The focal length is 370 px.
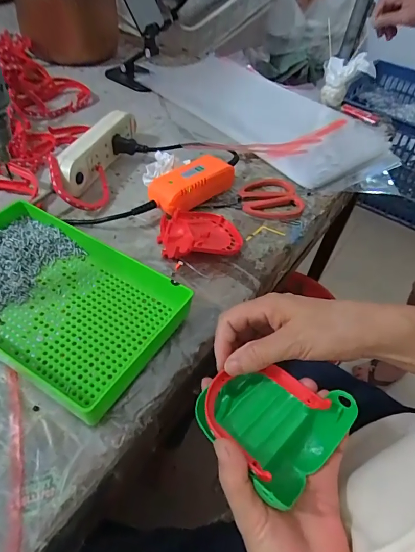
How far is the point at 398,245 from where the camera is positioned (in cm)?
176.5

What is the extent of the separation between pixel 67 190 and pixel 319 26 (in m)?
1.999

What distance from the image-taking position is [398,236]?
1723 millimetres

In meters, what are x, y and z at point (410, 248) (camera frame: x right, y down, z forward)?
(0.974, -0.131, 1.767)

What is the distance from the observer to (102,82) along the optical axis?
0.778 meters

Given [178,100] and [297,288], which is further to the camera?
[297,288]

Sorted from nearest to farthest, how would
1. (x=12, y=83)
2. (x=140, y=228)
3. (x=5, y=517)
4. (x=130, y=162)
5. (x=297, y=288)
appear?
(x=5, y=517)
(x=140, y=228)
(x=130, y=162)
(x=12, y=83)
(x=297, y=288)

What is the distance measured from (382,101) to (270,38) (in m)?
0.628

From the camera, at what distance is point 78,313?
0.361 metres

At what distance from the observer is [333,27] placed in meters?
1.889

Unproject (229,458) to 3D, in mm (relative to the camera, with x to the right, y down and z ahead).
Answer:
(14, 119, 240)

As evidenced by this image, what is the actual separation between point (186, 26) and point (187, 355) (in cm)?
154.5

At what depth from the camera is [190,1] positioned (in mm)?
1327

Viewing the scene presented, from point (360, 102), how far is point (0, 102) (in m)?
1.905

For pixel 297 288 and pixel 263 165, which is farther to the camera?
pixel 297 288

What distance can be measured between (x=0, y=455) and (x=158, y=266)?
0.760ft

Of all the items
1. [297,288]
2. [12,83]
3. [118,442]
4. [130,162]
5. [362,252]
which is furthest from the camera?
[362,252]

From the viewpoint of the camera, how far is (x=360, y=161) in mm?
609

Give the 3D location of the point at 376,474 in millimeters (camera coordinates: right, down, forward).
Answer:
(132, 155, 287)

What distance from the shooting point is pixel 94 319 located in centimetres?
35.8

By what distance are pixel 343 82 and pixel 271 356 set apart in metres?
0.633

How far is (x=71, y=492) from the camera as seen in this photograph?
280mm

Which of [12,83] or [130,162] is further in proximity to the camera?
[12,83]
